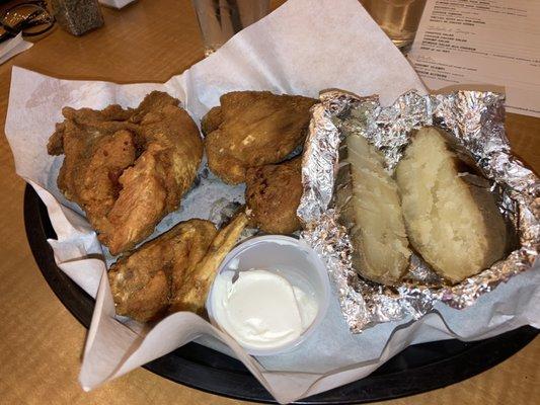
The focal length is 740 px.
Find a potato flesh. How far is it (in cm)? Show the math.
Location: (447, 211)
Edges: (412, 140), (477, 271)
Size in pixels = sqrt((477 - 412)^2 + (271 - 140)^2) = 146 px
Real size: about 8.7 cm
Depth = focal length * real size / size in pixels = 740 * 8.7 / 146 = 44.1 cm
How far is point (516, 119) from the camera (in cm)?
55.5
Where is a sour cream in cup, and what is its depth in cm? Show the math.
Location: (270, 294)
Edges: (224, 331), (316, 254)
Size in pixels = sqrt((316 - 224)^2 + (331 - 254)^2) = 120 px
Real size: about 7.2 cm
Depth = focal length * real size / size in pixels = 740 * 7.2 / 120 = 44.4 cm
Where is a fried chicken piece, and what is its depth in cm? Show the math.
Location: (127, 164)
Edges: (86, 213), (179, 107)
Size in pixels = sqrt((179 - 86)^2 + (213 - 107)^2) = 141 px
Real size: about 9.1 cm
Depth = focal length * real size / size in pixels = 740 * 9.1 / 141 = 47.8 cm
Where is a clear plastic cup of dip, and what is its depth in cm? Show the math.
Location: (283, 265)
Edges: (213, 284), (327, 277)
Size in pixels = sqrt((327 - 213)^2 + (284 - 277)^2) = 114 px
Real size: about 7.1 cm
Depth = focal length * real size / size in pixels = 740 * 7.1 / 114 = 46.1 cm
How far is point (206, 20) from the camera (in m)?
0.603
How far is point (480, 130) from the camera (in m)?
0.469
